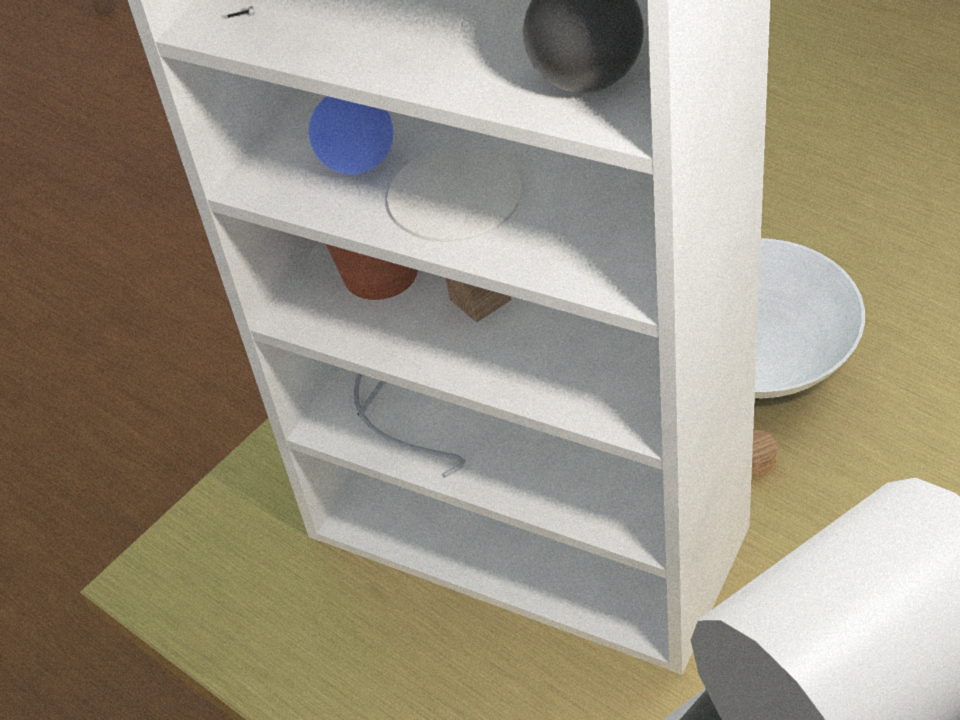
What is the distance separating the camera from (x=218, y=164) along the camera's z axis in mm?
1032

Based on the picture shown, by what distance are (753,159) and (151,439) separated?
1868mm

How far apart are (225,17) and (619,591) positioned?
578 millimetres

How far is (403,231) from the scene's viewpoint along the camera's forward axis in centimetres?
98.9

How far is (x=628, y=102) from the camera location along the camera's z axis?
2.773 ft

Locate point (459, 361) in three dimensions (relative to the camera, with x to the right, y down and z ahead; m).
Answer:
(-0.015, 0.001, 1.086)

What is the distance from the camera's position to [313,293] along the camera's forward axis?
114.8cm

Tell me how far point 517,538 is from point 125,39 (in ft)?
8.14

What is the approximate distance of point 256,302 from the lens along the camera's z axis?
1.13 m

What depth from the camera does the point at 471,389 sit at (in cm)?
106.7

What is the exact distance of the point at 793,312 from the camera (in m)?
1.44

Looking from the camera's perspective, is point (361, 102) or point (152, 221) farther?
point (152, 221)

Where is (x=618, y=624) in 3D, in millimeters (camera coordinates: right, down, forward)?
(112, 215, 1232)

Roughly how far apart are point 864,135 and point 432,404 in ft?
2.10

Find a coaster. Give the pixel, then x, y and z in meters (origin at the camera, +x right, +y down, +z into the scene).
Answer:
(454, 194), at (-0.017, -0.109, 1.001)

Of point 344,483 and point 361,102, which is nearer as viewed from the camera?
point 361,102

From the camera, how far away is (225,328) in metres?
2.81

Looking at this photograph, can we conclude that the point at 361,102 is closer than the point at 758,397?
Yes
